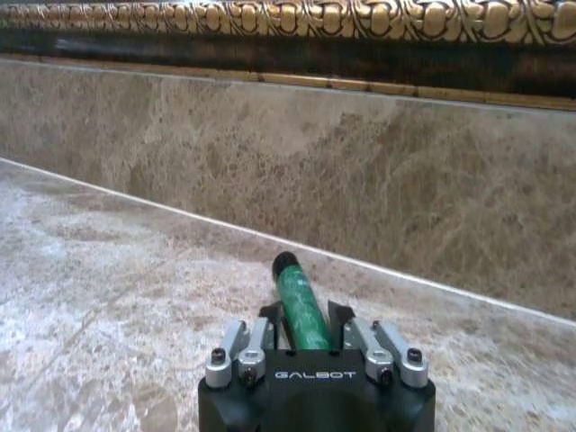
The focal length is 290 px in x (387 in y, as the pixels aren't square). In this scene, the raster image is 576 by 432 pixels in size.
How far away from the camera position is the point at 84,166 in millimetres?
423

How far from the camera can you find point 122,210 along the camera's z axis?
14.39 inches

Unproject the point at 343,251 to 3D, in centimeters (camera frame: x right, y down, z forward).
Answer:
(5.5, 2.2, 30.0)

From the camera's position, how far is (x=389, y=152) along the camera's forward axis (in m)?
0.261

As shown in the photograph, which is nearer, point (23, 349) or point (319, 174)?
point (23, 349)

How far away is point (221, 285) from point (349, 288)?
4.47 inches

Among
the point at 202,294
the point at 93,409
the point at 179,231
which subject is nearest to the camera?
the point at 93,409

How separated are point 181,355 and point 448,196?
0.760ft

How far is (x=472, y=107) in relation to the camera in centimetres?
22.9

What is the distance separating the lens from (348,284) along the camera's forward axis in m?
0.267

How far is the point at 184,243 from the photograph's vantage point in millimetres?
309

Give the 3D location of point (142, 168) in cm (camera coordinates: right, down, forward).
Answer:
(-19.0, -5.3, 37.9)

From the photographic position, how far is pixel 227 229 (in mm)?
338

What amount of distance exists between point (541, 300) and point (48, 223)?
494 millimetres

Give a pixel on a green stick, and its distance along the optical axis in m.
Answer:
(301, 302), 0.217 m

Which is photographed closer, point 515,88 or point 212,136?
point 515,88

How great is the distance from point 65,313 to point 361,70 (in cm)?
27.9

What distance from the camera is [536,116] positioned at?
8.48 inches
